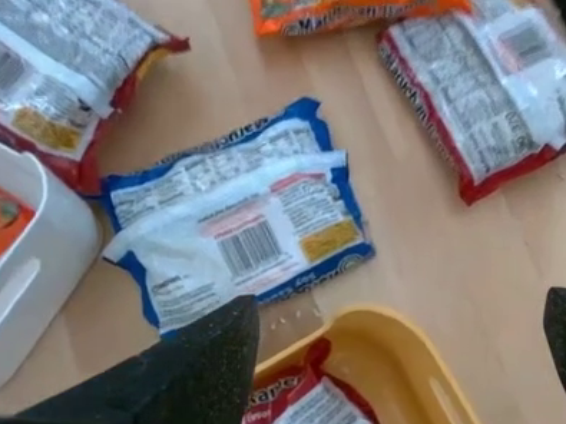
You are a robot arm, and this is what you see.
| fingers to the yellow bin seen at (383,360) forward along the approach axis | 5 in |
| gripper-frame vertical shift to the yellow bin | down 4 in |
